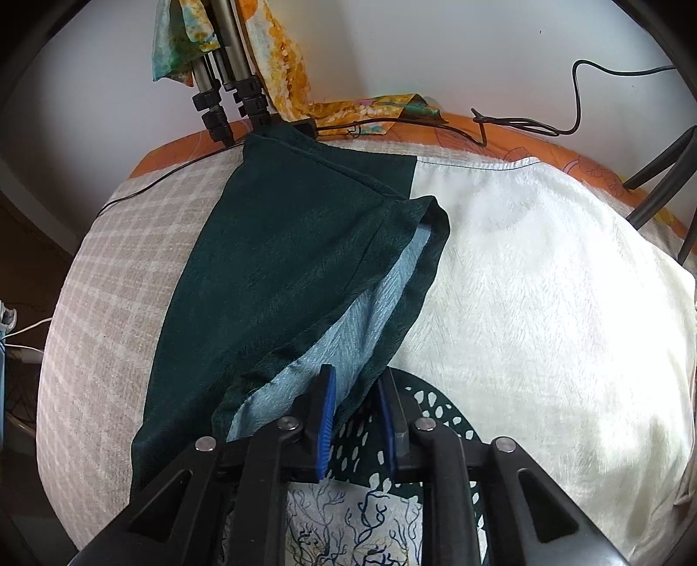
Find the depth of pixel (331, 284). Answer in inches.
5.5 inches

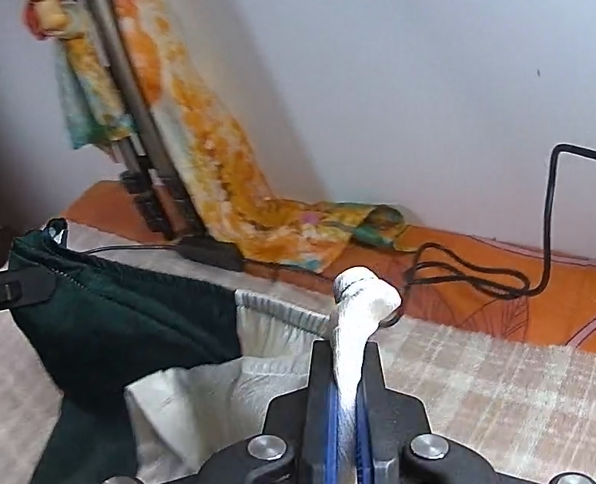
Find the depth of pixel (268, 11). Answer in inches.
10.0 inches

